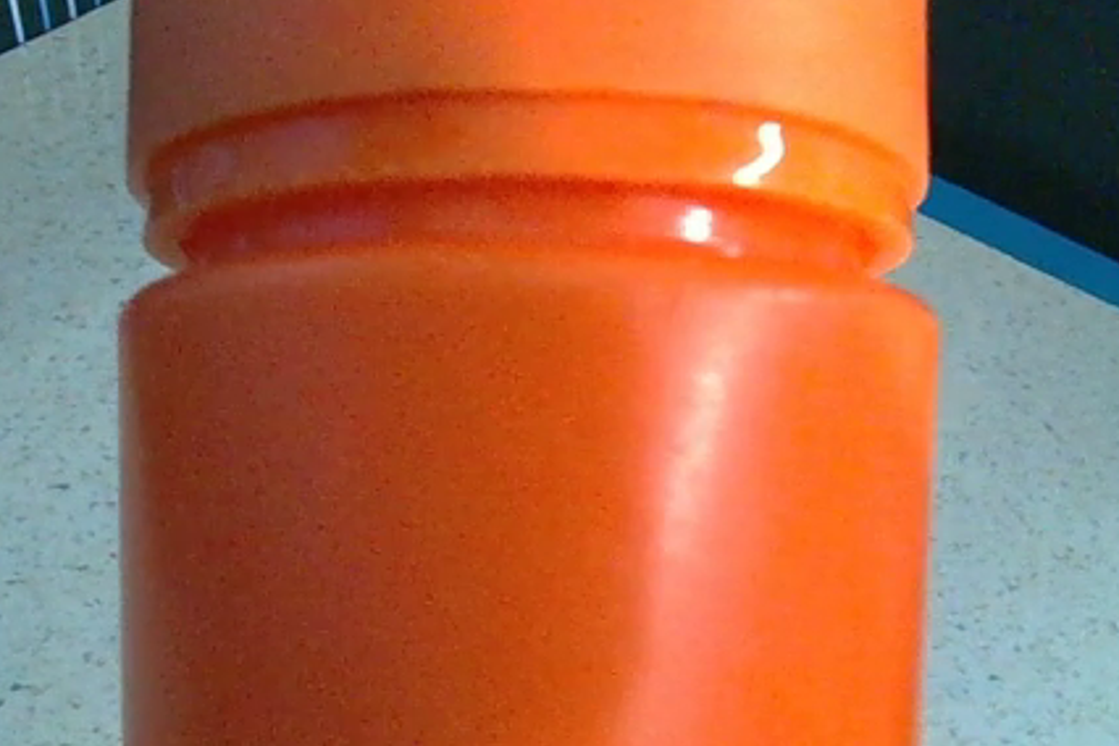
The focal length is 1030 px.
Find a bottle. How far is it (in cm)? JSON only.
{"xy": [524, 647], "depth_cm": 4.6}
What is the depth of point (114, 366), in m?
0.409
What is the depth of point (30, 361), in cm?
40.3
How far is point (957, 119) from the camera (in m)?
0.606
